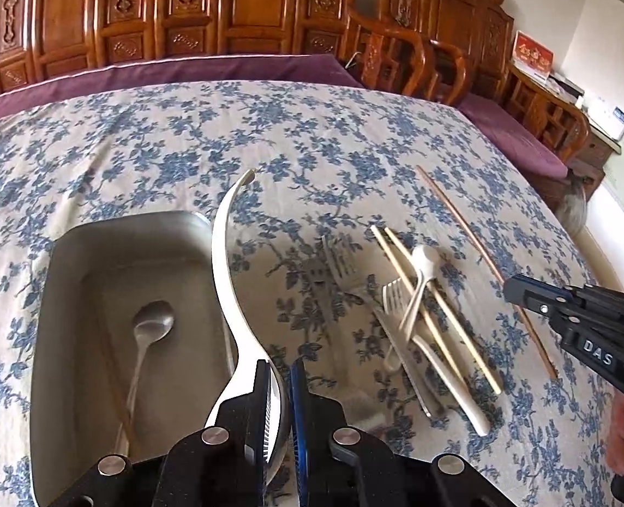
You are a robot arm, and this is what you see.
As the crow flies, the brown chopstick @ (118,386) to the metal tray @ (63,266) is 0.10 m.
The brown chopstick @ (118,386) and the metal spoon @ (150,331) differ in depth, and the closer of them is the brown chopstick.
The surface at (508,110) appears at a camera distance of 1.28 m.
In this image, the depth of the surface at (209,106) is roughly 0.47 m.
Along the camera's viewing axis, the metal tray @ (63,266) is 0.19 m out.
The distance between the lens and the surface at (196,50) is 0.98 m.
